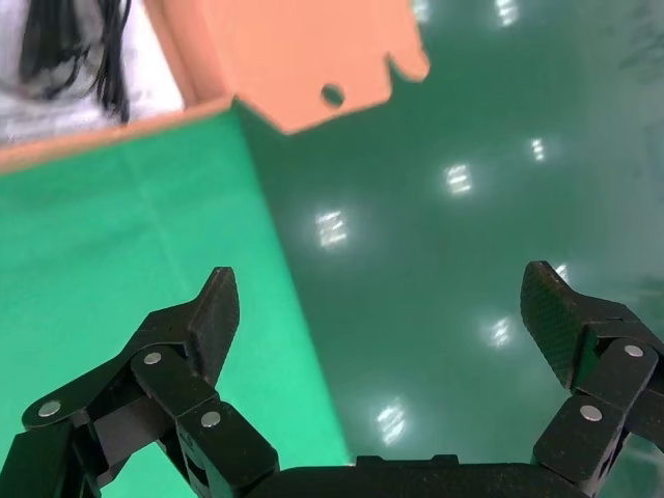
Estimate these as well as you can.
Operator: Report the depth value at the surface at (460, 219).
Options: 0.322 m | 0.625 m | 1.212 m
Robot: 0.625 m
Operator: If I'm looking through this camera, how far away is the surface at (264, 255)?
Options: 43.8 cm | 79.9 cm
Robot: 43.8 cm
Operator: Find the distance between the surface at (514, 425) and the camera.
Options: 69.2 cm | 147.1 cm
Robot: 69.2 cm
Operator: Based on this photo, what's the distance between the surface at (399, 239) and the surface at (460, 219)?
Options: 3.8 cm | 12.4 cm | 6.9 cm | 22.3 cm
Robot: 12.4 cm
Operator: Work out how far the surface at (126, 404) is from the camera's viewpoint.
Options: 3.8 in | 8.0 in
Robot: 3.8 in
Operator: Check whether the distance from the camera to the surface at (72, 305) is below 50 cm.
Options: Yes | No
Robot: Yes
